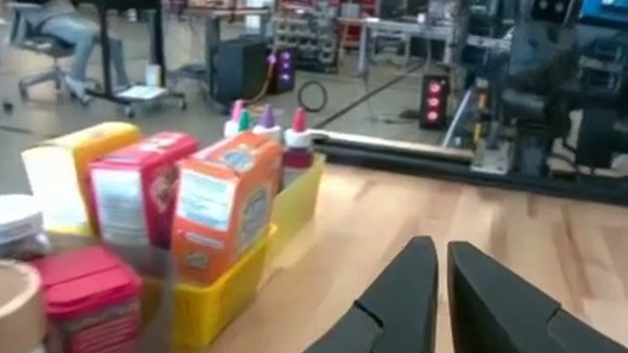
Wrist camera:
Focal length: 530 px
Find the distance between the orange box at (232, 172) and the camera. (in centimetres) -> Measured from the camera, the orange box at (232, 172) is 30.5 centimetres away.
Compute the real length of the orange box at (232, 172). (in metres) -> The longest visible dimension of the orange box at (232, 172) is 0.093 metres.
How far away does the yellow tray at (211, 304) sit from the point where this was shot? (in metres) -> The depth of the yellow tray at (211, 304) is 0.309 metres.
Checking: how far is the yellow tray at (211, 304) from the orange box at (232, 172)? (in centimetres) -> The Euclidean distance from the yellow tray at (211, 304) to the orange box at (232, 172) measures 7.9 centimetres.
